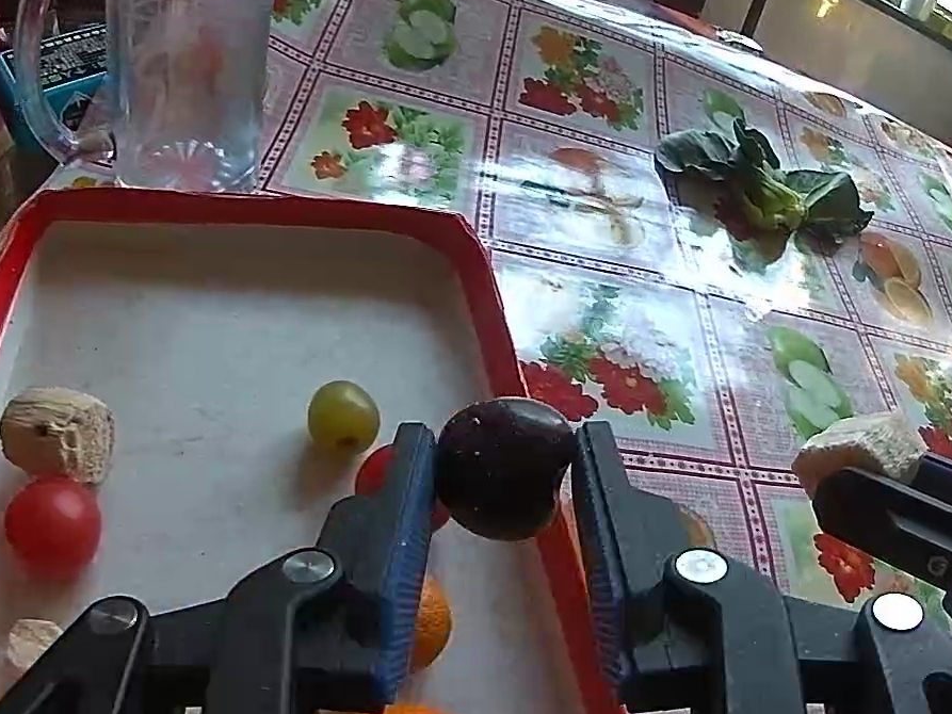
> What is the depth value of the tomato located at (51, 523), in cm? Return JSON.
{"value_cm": 15.0}
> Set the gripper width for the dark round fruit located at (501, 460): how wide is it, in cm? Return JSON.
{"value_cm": 2.4}
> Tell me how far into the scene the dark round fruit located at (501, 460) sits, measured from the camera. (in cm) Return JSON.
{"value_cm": 11.5}
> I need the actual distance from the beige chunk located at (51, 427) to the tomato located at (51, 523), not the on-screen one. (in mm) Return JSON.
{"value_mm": 30}
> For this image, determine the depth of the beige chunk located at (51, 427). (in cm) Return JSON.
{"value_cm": 16.4}
